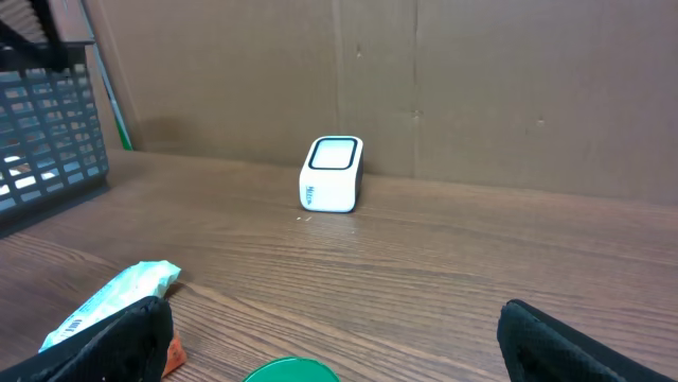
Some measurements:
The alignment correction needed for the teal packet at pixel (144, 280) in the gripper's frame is 21.0 cm left and 17.3 cm down.
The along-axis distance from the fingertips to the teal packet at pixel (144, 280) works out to 22.4 cm.
